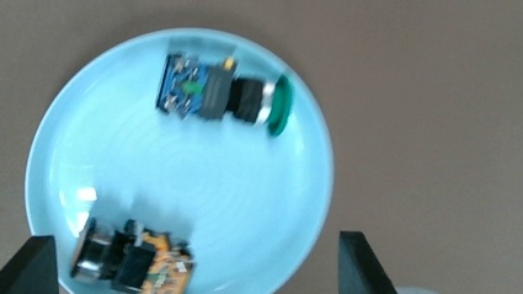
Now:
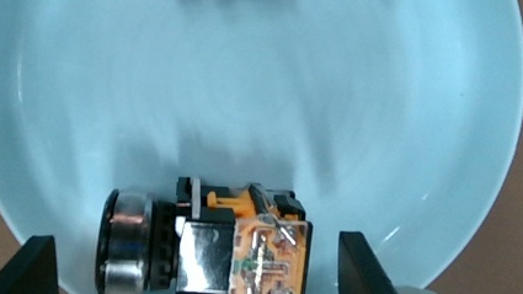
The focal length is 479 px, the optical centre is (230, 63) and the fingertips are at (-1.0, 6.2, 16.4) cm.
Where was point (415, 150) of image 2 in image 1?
[261, 235]
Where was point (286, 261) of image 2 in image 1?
[177, 280]
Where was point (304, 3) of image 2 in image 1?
[226, 144]
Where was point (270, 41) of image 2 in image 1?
[201, 158]
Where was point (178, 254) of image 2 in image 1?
[120, 263]
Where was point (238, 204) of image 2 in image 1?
[158, 242]
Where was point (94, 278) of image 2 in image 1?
[71, 266]
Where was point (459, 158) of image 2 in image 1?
[281, 246]
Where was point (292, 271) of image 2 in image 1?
[179, 286]
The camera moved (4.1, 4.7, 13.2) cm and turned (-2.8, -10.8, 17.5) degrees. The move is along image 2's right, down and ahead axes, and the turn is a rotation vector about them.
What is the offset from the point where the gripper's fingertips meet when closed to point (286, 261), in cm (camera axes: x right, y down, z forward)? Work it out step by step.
Match in image 1: (177, 280)
Lens distortion: small
With the camera's turn undone = (177, 280) rotated by (2.8, 10.8, -17.5) degrees = (330, 247)
Shift in x = 330 - 286 = 44 px
Pixels from centre = 330 - 230 = 100 px
Depth = (focal length * move right - pixels from centre * move ahead) / shift = (479 * 4.1 - 100 * 13.2) / 44 = (1963.9 - 1320) / 44 = 643.9 / 44 = 14.6 cm
Right of the camera = (x - centre x) * depth / focal length = (286 - 230) * 14.6 / 479 = 1.7 cm
Down from the camera = (y - centre y) * depth / focal length = (261 - 63) * 14.6 / 479 = 6.0 cm
From the fingertips = (right, down, depth) - fingertips = (1.7, 6.0, 14.6) - (-1.0, 6.2, 16.4) = (2.7, -0.2, -1.8) cm
Between the fingers? maybe
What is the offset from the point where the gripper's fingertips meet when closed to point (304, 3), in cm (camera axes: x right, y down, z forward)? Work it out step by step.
Match in image 1: (226, 144)
Lens distortion: small
With the camera's turn undone = (226, 144) rotated by (2.8, 10.8, -17.5) degrees = (337, 105)
Shift in y = 105 - 3 = 102 px
Pixels from centre = 105 - 63 = 42 px
Depth = (focal length * move down - pixels from centre * move ahead) / shift = (479 * 4.7 - 42 * 13.2) / 102 = (2251.3 - 554.4) / 102 = 1696.9 / 102 = 16.6 cm
Right of the camera = (x - centre x) * depth / focal length = (304 - 230) * 16.6 / 479 = 2.6 cm
Down from the camera = (y - centre y) * depth / focal length = (3 - 63) * 16.6 / 479 = -2.1 cm
From the fingertips = (right, down, depth) - fingertips = (2.6, -2.1, 16.6) - (-1.0, 6.2, 16.4) = (3.6, -8.3, 0.2) cm
Between the fingers? no
